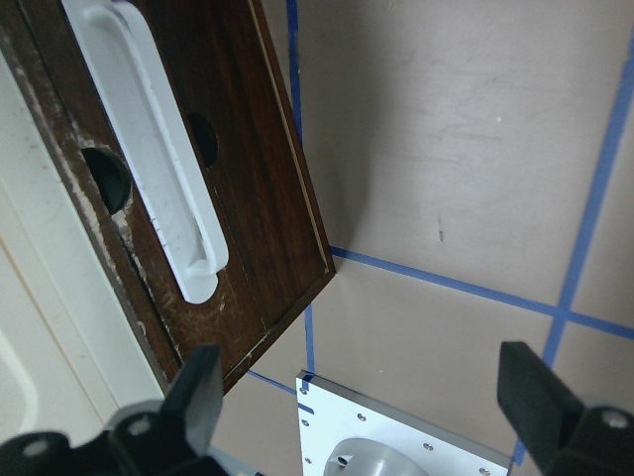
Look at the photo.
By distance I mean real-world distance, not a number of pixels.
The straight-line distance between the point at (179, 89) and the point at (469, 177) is 21.6 cm.
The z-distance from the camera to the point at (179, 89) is 30.2 cm.
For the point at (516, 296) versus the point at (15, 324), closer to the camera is the point at (15, 324).
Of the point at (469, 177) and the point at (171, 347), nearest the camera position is the point at (171, 347).
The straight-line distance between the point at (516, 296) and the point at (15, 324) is 34.4 cm.
